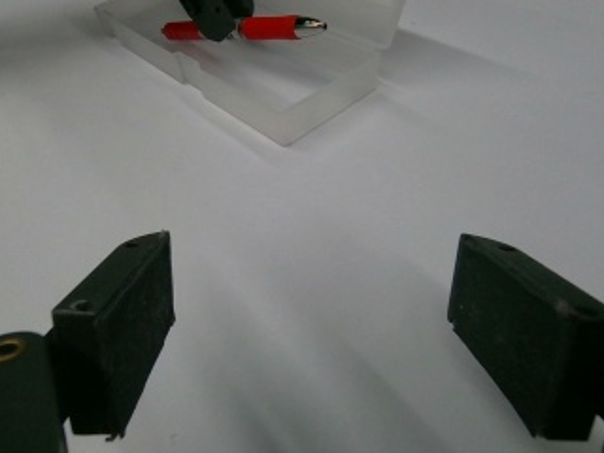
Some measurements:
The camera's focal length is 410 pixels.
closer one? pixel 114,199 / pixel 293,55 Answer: Pixel 114,199
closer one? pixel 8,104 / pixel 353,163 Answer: Pixel 353,163
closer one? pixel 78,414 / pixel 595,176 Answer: Pixel 78,414
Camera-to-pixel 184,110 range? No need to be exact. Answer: 9 inches
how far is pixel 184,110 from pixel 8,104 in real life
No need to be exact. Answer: 5 inches
